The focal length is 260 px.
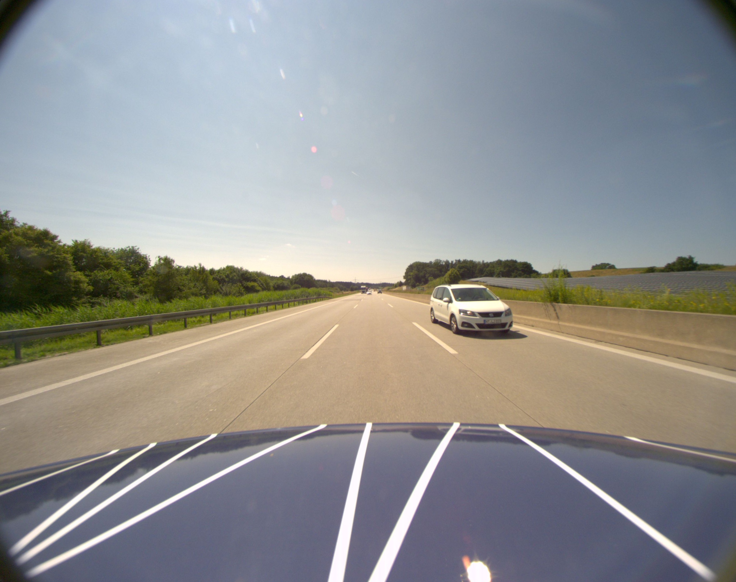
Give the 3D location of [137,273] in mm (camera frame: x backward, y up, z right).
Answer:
(-39235, 3073, -35287)

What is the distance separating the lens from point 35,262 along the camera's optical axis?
924 inches

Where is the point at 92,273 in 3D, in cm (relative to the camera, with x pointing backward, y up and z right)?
(-2953, 230, -3163)

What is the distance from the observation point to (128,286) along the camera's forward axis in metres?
34.9

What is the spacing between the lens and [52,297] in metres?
23.5

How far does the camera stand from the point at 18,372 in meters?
6.05

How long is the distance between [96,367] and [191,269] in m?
45.5

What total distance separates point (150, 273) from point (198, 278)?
6227 millimetres

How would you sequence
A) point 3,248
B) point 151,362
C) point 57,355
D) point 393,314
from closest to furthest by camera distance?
point 151,362 → point 57,355 → point 393,314 → point 3,248

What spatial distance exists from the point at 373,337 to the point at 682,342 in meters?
7.26

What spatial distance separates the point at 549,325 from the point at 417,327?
4.76 metres

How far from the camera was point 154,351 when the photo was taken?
785 centimetres

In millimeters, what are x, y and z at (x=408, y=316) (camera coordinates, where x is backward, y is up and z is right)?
(-16196, -1383, 2451)

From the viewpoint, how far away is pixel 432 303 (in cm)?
1291

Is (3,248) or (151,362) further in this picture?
(3,248)

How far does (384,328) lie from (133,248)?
48.6 metres

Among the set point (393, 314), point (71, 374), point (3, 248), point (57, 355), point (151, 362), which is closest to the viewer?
point (71, 374)

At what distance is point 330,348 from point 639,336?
763 cm

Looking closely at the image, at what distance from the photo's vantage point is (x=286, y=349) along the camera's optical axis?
767cm

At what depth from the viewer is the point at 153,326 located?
12.2 meters

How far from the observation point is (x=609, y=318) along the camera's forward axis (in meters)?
6.77

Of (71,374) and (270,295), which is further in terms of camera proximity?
(270,295)

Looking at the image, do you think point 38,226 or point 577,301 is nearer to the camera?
point 577,301
